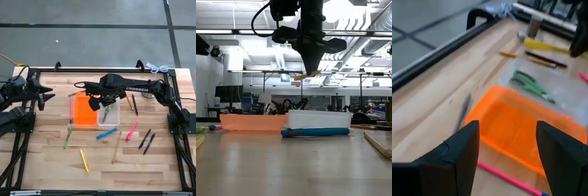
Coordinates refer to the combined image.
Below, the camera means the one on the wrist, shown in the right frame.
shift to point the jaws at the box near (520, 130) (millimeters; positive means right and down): 42, 127
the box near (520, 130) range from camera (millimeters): 359
